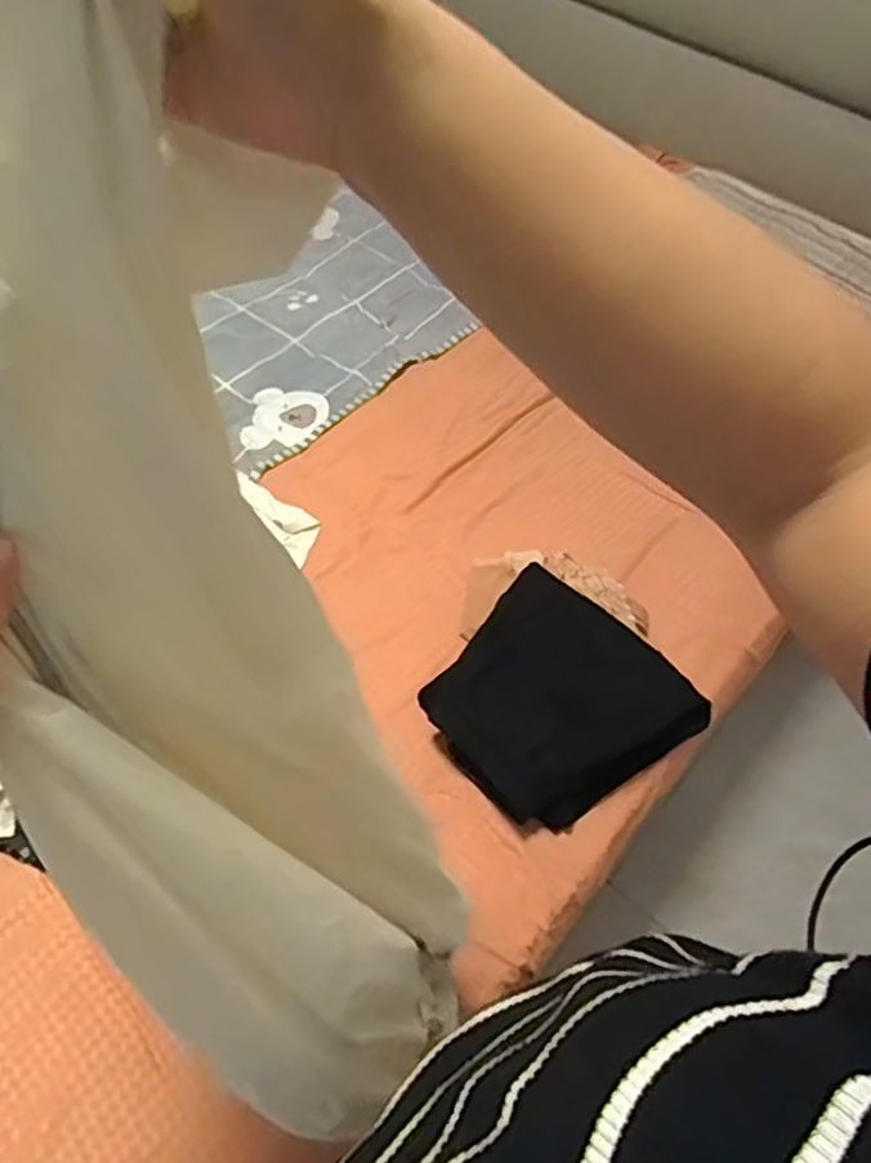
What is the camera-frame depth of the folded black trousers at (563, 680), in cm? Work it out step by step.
Edge pixels: (502, 593), (666, 757)
Actual size across the view ≈ 28.9 cm
Size in pixels = sqrt((666 - 502)^2 + (757 - 593)^2) = 232 px
Focal length ≈ 770 px
Distance = focal length * actual size / size in pixels = 770 * 28.9 / 232 = 95.9 cm
